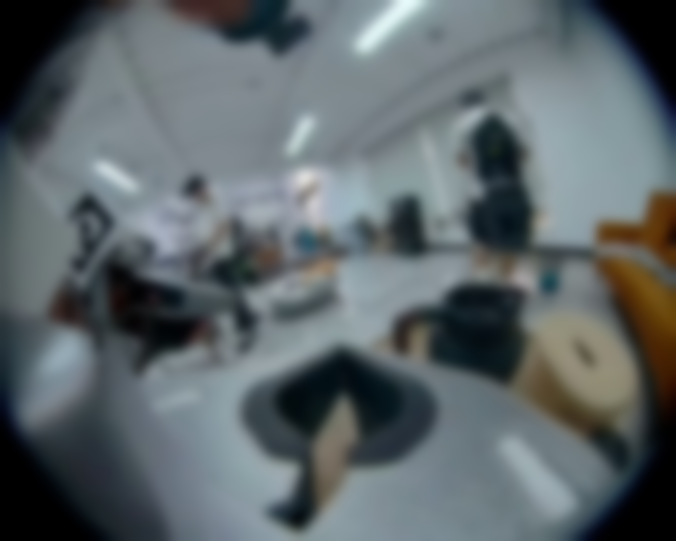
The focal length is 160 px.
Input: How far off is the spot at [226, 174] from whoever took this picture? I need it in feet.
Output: Around 10.4 ft.
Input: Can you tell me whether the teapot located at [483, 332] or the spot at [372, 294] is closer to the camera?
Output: The teapot located at [483, 332].
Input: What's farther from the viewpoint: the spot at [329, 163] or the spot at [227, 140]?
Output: The spot at [329, 163].
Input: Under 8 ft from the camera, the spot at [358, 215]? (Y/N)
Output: N.
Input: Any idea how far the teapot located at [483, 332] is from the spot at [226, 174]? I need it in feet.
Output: Around 16.0 ft.
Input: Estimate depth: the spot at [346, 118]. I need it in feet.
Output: Around 8.4 ft.
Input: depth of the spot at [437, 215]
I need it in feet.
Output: Around 9.1 ft.
